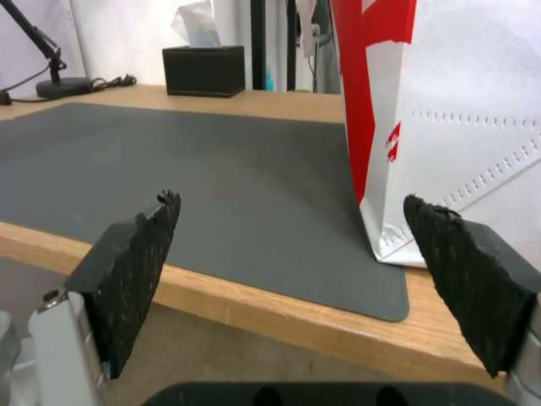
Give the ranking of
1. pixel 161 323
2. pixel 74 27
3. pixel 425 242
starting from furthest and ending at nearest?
pixel 161 323, pixel 74 27, pixel 425 242

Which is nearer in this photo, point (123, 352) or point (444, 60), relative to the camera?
point (123, 352)

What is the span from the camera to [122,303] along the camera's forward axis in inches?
3.29

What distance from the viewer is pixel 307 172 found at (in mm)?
377

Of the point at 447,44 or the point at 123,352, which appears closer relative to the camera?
the point at 123,352

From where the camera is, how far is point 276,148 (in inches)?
17.74

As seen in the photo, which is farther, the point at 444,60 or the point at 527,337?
the point at 444,60

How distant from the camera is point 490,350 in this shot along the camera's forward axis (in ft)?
0.27

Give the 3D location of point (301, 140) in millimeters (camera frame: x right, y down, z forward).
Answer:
(52, -83, 476)

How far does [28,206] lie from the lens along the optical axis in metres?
0.33

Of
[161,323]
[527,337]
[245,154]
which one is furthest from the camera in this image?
[161,323]

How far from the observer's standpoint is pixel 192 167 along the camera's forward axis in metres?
0.40

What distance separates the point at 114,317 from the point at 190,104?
68.9 cm

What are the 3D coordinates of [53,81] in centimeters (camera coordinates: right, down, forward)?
(-68.3, -28.6, 84.8)

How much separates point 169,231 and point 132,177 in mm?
306

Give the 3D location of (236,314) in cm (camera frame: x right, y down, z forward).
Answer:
(-2.8, 6.8, 22.3)

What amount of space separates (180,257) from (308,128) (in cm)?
34.5

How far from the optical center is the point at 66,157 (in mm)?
443

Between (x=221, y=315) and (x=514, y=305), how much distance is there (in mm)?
194

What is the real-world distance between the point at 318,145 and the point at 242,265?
262mm

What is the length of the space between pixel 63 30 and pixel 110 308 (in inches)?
47.11

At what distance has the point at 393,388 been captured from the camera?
0.167 ft

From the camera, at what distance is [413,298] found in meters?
0.21
